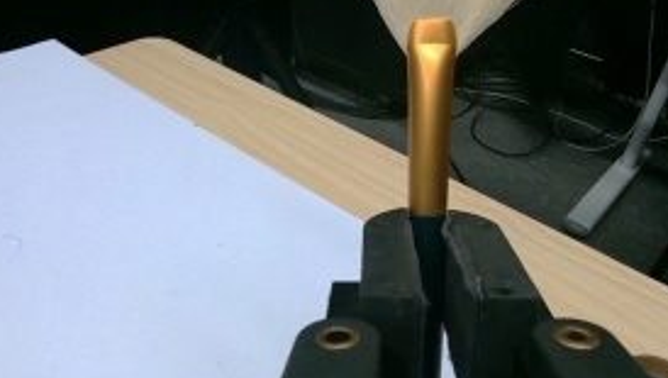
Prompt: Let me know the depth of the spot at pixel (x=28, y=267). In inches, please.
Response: ~11 inches

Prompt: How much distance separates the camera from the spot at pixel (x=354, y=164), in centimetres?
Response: ~41 centimetres

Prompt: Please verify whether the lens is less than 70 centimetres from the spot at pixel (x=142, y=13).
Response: no

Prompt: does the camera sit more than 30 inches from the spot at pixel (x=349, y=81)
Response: yes

